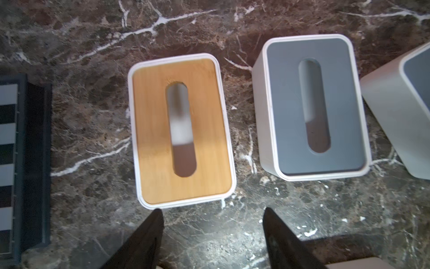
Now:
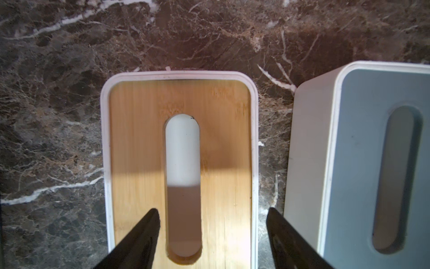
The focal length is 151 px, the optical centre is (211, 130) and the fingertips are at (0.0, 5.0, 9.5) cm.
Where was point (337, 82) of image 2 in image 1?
[265, 52]
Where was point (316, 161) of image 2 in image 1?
[265, 102]
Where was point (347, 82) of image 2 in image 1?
[270, 50]
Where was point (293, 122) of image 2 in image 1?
[253, 90]
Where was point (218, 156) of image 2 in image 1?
[200, 103]
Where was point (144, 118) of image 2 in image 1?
[154, 88]
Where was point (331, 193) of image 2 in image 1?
[274, 115]
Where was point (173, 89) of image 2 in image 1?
[169, 68]
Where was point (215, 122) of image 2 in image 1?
[196, 83]
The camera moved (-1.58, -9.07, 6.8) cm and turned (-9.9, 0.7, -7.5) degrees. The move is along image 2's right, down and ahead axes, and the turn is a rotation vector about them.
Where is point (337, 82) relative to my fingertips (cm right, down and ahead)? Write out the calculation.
In image 1: (265, 52)
Lens distortion: small, but non-square pixels can throw off triangulation
Depth ≈ 12.5 cm
Right of the camera ≈ 10.5 cm
Down from the camera ≈ -3.7 cm
From the fingertips = (right, down, depth) - fingertips = (10.5, -3.7, 12.5) - (0.0, 5.0, 9.5) = (10.5, -8.7, 3.0) cm
Would closing now pinch that exact spot? no
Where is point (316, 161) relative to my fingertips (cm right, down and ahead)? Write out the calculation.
In image 1: (265, 102)
Lens distortion: small
With the camera's turn undone = (265, 102) rotated by (9.9, -0.7, 7.5) degrees = (270, 82)
Disparity in y = 82 - 161 = -79 px
Pixels from centre = 82 - 130 = -48 px
Depth = (focal length * move down - pixels from centre * move ahead) / disparity = (151 * (-9.07) - (-48) * 6.8) / (-79) = (-1369.57 - (-326.4)) / (-79) = -1043.17 / (-79) = 13.2 cm
Right of the camera ≈ 9.2 cm
Down from the camera ≈ 2.5 cm
From the fingertips = (right, down, depth) - fingertips = (9.2, 2.5, 13.2) - (0.0, 5.0, 9.5) = (9.2, -2.5, 3.7) cm
Would closing now pinch that exact spot? no
